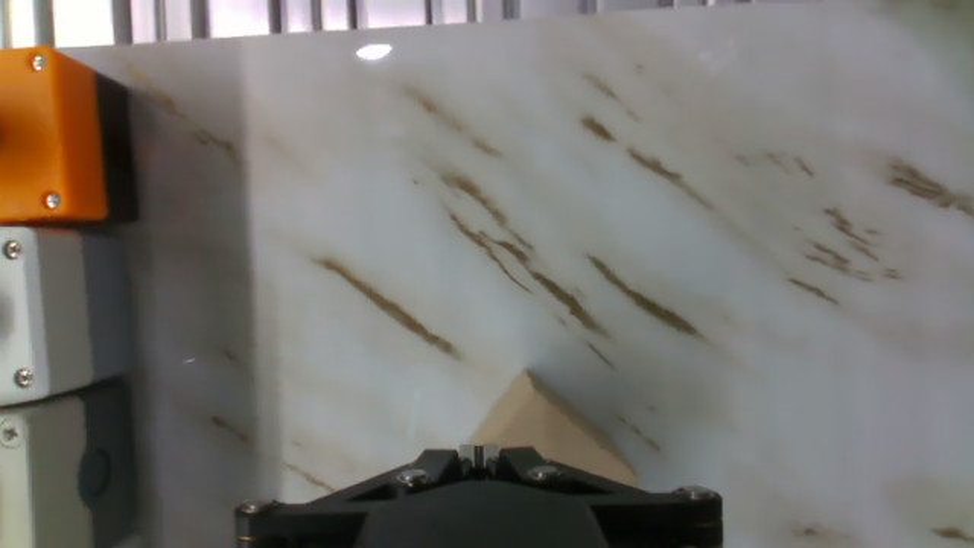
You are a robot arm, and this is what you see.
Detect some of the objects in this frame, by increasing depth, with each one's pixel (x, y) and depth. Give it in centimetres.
orange plastic box: [66, 154]; 29.1 cm
beige wooden block: [528, 413]; 29.5 cm
grey plastic box: [67, 323]; 29.7 cm

